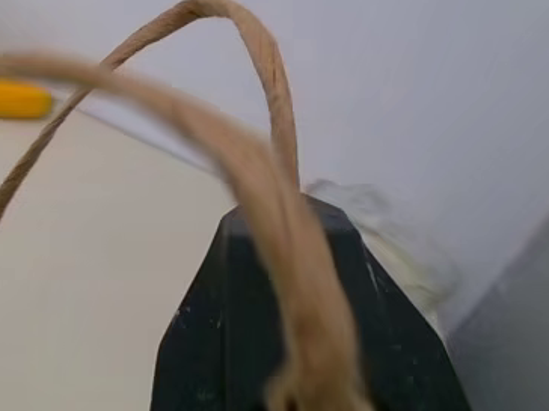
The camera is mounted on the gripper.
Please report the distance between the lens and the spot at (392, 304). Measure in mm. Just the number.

73

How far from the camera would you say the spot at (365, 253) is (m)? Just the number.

0.076

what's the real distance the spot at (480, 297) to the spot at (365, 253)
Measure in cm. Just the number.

65.9

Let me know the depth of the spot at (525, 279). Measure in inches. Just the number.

25.4

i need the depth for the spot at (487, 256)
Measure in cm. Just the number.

69.2

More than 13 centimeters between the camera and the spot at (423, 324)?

No.

